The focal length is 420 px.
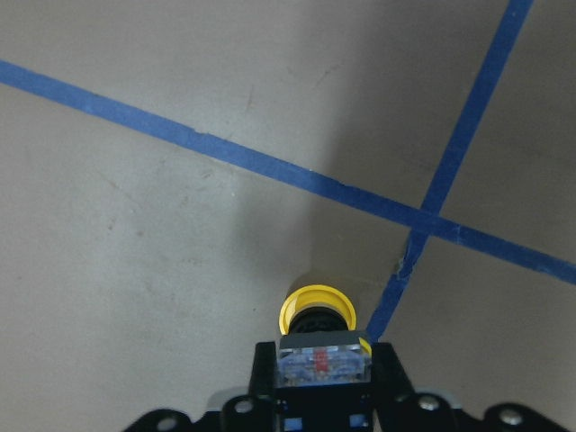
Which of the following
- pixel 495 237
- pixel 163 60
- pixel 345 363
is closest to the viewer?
pixel 345 363

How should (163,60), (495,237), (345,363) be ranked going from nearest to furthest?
1. (345,363)
2. (163,60)
3. (495,237)

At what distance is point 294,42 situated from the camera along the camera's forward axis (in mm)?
185

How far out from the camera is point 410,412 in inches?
4.29

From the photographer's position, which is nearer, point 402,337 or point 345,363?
point 345,363

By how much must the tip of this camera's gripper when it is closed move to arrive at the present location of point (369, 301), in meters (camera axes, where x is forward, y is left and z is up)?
(0.059, -0.029, 0.013)

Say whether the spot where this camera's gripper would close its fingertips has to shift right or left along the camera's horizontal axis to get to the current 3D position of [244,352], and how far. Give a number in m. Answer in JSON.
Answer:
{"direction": "left", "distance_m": 0.038}

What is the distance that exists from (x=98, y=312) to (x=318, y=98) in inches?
6.24

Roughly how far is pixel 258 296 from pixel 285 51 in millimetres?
121

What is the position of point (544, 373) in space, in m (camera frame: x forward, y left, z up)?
(0.232, -0.142, -0.089)

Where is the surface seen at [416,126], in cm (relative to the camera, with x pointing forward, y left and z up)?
(19.5, -5.8, 4.2)

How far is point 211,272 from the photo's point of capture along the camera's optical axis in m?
0.215

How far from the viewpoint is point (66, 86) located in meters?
0.190

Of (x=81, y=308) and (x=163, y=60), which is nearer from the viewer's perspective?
(x=163, y=60)

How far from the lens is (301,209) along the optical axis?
0.675 feet

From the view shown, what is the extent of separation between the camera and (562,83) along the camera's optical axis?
0.624 ft

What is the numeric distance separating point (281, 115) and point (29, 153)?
0.122 metres

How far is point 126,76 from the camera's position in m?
0.189

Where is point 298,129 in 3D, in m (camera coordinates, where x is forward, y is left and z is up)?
(0.195, -0.003, 0.040)

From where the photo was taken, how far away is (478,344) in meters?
0.227

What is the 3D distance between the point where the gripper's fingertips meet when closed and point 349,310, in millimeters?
55

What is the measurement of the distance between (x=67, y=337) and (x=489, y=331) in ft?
0.749

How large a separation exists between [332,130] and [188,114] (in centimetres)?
6.7

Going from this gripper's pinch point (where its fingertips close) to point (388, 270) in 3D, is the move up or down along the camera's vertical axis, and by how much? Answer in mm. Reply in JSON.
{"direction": "up", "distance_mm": 30}

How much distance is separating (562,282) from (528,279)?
19mm

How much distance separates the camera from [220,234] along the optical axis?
0.686ft

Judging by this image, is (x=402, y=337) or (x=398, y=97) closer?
(x=398, y=97)
